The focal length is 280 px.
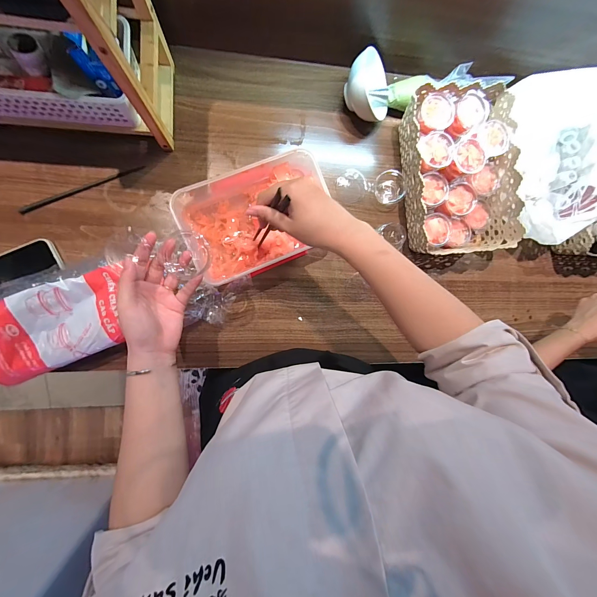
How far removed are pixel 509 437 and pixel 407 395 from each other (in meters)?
0.07

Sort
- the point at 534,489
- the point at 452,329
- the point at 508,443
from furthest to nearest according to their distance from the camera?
the point at 452,329
the point at 508,443
the point at 534,489

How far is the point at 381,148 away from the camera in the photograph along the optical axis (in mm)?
578

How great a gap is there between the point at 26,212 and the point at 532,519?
0.74 m

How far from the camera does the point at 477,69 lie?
1.794 feet

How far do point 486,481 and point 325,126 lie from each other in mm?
594

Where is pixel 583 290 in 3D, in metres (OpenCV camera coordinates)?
(0.653, -0.017, 0.639)

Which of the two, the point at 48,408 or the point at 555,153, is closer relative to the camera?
the point at 555,153

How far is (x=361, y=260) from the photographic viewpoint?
1.076 ft

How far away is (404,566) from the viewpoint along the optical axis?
0.15 meters

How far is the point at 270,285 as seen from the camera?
541 millimetres

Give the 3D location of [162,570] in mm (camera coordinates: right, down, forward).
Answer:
(-78, 156, 160)

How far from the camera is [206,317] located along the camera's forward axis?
510 millimetres

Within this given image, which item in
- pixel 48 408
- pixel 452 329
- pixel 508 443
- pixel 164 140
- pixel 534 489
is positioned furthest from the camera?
pixel 48 408

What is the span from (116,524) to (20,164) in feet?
1.90

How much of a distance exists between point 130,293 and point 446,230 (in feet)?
1.76

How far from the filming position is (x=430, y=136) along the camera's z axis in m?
0.50

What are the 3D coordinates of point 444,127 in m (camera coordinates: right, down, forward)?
(0.265, -0.310, 0.505)

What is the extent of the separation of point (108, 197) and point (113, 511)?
481mm

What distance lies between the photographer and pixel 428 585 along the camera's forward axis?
147mm

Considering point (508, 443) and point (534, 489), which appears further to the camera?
point (508, 443)

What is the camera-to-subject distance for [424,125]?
0.50m

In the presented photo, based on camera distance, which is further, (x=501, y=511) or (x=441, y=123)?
(x=441, y=123)
